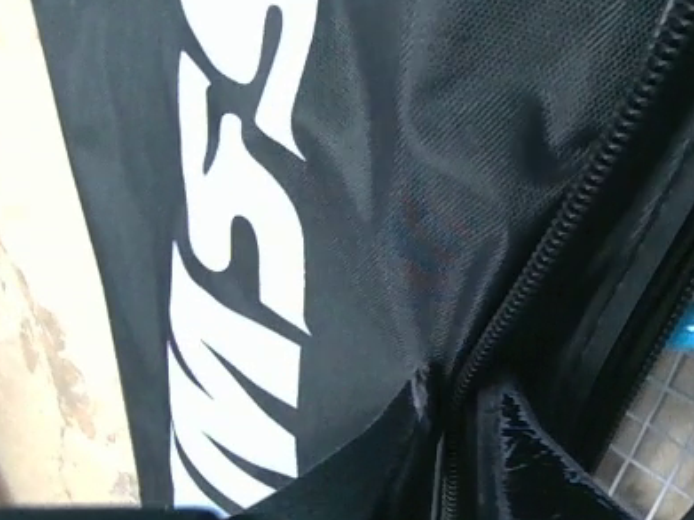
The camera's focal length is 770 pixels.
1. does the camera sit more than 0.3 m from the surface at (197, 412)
no
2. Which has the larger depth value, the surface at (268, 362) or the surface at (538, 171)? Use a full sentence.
Seen from the camera, of the surface at (268, 362) and the surface at (538, 171) the further one is the surface at (268, 362).
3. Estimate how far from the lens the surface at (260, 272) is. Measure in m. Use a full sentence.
The photo places the surface at (260, 272) at a depth of 0.203 m.
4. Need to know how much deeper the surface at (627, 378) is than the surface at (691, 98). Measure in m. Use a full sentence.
Depth-wise, the surface at (627, 378) exceeds the surface at (691, 98) by 0.027 m.
